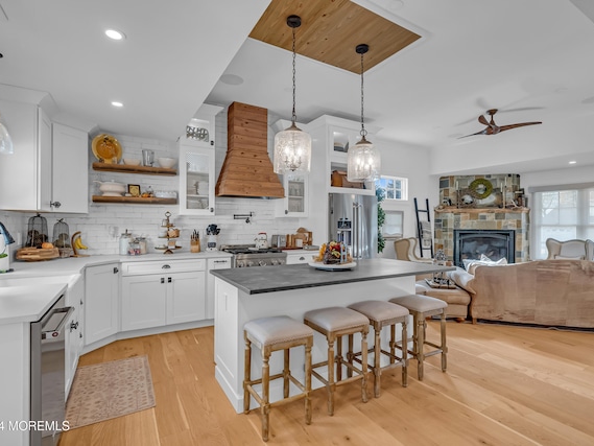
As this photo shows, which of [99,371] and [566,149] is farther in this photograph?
[566,149]

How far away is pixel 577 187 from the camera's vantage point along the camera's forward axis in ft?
19.6

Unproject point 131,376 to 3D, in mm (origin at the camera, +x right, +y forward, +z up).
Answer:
(-1378, 2648, -1275)

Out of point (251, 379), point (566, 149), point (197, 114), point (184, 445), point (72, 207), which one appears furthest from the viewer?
point (566, 149)

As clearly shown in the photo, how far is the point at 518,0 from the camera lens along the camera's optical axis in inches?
92.5

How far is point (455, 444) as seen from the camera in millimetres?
1847

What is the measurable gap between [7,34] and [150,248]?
2.61 metres

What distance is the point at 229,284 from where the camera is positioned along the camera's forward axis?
2.38 metres

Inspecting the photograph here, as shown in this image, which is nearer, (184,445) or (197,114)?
(184,445)

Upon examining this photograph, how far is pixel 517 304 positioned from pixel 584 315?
0.69m

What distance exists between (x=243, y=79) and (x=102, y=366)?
10.5 ft

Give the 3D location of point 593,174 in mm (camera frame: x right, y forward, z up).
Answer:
(5508, 5813, 893)

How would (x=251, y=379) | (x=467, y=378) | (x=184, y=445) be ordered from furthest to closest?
1. (x=467, y=378)
2. (x=251, y=379)
3. (x=184, y=445)

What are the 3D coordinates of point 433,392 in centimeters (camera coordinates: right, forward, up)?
(105, 242, -130)

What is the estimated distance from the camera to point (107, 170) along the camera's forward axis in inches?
148

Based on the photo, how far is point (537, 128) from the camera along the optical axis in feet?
17.3

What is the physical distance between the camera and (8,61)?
7.43ft

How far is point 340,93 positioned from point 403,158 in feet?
10.2

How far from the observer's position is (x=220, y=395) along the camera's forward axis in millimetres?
2394

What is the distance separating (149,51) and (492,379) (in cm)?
359

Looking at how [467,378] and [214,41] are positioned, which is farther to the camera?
[467,378]

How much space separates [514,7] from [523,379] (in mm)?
2962

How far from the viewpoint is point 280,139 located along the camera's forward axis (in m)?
2.58
